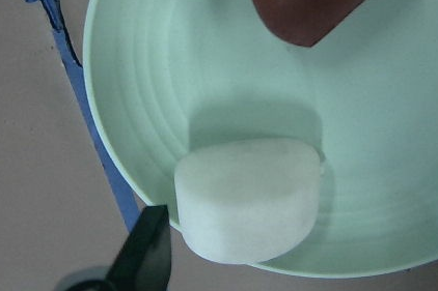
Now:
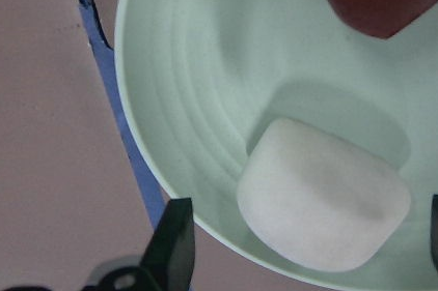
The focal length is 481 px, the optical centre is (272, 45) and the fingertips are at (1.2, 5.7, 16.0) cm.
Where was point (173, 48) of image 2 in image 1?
[136, 64]
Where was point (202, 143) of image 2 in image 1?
[168, 148]
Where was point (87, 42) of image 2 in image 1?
[61, 63]
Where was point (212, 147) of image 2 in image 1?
[177, 152]
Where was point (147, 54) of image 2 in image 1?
[113, 70]
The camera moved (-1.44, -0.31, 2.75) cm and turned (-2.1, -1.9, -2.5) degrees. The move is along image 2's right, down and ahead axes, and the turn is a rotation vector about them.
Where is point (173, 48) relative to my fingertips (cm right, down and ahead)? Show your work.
Same point in image 1: (136, 64)
Lens distortion: small
Without the rotation = (136, 64) rotated by (2.1, 1.9, 2.5) degrees = (153, 41)
Parallax in x = 153 - 173 = -20 px
Pixels from centre = 153 - 272 = -119 px
Depth = (focal length * move right - pixels from centre * move ahead) / parallax = (481 * (-1.44) - (-119) * 2.75) / (-20) = (-692.64 - (-327.25)) / (-20) = -365.39 / (-20) = 18.3 cm
Right of the camera = (x - centre x) * depth / focal length = (173 - 272) * 18.3 / 481 = -3.8 cm
Down from the camera = (y - centre y) * depth / focal length = (48 - 45) * 18.3 / 481 = 0.1 cm
Offset = (right, down, depth) - fingertips = (-3.8, 0.1, 18.3) - (1.2, 5.7, 16.0) = (-5.0, -5.6, 2.3) cm
Would the fingertips close on that exact spot? no
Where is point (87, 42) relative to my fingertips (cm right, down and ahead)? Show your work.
Same point in image 1: (61, 63)
Lens distortion: small
Without the rotation = (61, 63) rotated by (2.1, 1.9, 2.5) degrees = (80, 36)
Parallax in x = 80 - 87 = -7 px, too small to triangulate
Depth by eye ≈ 19.5 cm
Right of the camera = (x - centre x) * depth / focal length = (87 - 272) * 19.5 / 481 = -7.5 cm
Down from the camera = (y - centre y) * depth / focal length = (42 - 45) * 19.5 / 481 = -0.1 cm
Offset = (right, down, depth) - fingertips = (-7.5, -0.1, 19.5) - (1.2, 5.7, 16.0) = (-8.7, -5.8, 3.5) cm
Would the fingertips close on that exact spot? no
